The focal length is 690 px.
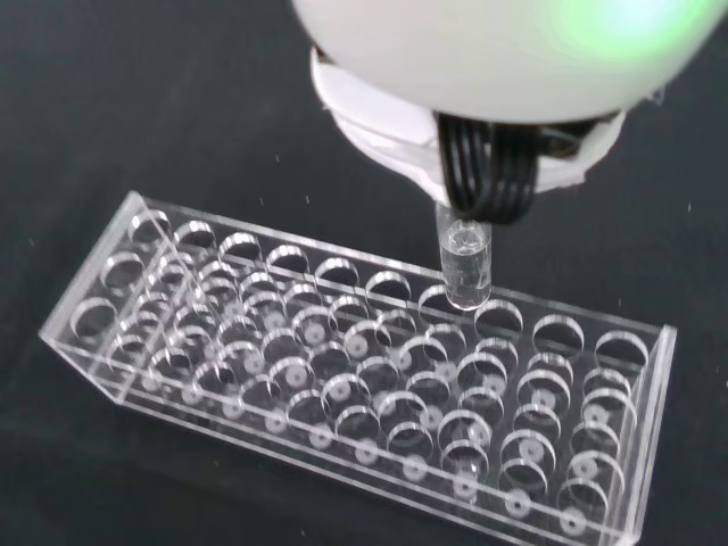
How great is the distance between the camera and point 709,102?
41.5 cm

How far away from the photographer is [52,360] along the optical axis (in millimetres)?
373

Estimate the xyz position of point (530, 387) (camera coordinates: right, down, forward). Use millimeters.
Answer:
(78, 54, 334)

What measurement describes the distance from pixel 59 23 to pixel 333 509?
414mm

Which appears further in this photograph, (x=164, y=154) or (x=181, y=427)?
(x=164, y=154)

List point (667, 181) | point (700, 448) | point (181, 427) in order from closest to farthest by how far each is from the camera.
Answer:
point (700, 448), point (181, 427), point (667, 181)

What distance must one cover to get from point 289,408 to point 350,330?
0.051 metres

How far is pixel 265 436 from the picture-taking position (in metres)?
0.337

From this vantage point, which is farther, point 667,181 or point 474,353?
point 667,181

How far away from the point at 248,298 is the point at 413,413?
11.0 cm

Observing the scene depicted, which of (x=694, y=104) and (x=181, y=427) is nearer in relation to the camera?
(x=181, y=427)

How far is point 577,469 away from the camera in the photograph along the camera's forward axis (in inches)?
12.28

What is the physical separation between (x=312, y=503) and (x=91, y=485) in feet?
0.354

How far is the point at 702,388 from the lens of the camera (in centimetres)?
32.8

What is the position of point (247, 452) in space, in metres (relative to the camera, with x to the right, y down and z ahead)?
(-0.058, 0.086, 0.335)

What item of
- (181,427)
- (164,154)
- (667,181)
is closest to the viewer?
(181,427)

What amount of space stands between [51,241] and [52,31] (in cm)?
19.4

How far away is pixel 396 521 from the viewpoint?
12.26 inches

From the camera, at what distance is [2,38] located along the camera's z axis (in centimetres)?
51.7

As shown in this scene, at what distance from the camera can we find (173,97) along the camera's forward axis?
465 mm

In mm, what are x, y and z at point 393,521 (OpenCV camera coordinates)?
(11, 111, 312)

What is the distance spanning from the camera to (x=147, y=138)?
0.449 meters

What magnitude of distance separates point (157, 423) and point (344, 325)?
0.105 m
